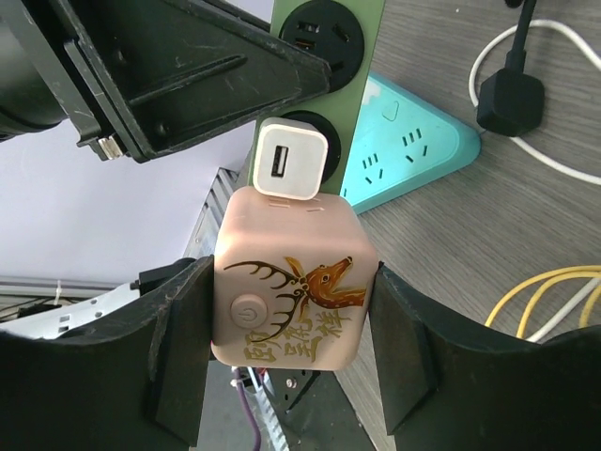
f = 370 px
If a fog effect that thickens with distance were added to this image, which of the black plug seen at x=509, y=94 or the pink cube socket would stay more clearly visible?
the pink cube socket

If the white USB charger plug seen at x=292, y=163 tows the black plug seen at x=509, y=94 behind it, which way is the pair heading in the image, left or right?
left

Suppose a laser rangefinder on the camera measures both. Which reflection returns sooner, the green strip or the black plug seen at x=509, y=94?
the green strip

Using screen coordinates where y increases downward, is the dy needed to move a cursor from the white USB charger plug seen at x=292, y=163 to the green strip positive or negative?
negative

To shift a digital zoom from framing the black plug seen at x=509, y=94 to framing the green strip, which horizontal direction must the view pan in the image, right or left?
left

